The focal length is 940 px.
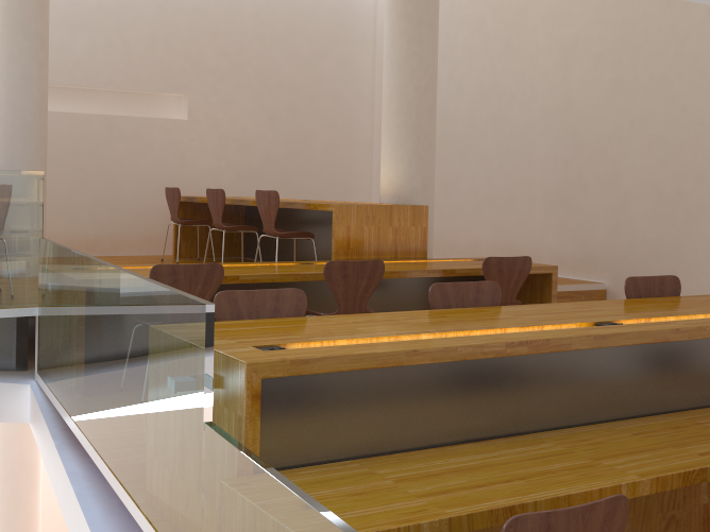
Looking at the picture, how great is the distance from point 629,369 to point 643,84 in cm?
445

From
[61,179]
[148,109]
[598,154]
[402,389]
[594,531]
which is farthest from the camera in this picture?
[148,109]

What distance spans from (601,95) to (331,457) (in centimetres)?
564

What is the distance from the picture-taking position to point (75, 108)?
9.20 m

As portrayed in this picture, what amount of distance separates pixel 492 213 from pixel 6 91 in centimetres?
442

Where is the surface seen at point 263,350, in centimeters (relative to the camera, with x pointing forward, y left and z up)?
(279, 27, -25)

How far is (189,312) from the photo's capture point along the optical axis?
8.75 ft

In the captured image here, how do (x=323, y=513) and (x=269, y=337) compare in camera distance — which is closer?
(x=323, y=513)

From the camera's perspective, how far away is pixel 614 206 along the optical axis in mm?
7556

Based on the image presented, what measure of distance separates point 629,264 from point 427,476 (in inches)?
205

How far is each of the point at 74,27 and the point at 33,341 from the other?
384cm

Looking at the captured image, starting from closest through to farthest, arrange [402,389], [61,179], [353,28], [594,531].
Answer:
[594,531] < [402,389] < [61,179] < [353,28]

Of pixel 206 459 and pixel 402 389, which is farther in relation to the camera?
pixel 402 389

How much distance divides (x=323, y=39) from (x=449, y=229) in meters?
2.61

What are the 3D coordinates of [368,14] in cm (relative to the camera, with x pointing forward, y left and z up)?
(1053, -15, 285)

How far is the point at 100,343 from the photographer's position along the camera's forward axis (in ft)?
12.4

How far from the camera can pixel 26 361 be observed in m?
5.61

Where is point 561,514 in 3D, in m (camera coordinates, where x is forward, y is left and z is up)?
(2.15, -0.46, -0.56)

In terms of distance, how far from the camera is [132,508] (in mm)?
3286

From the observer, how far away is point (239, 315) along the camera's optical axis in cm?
356

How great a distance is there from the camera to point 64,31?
8.85 meters

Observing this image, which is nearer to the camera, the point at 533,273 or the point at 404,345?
the point at 404,345

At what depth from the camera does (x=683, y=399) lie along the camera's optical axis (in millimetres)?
3544
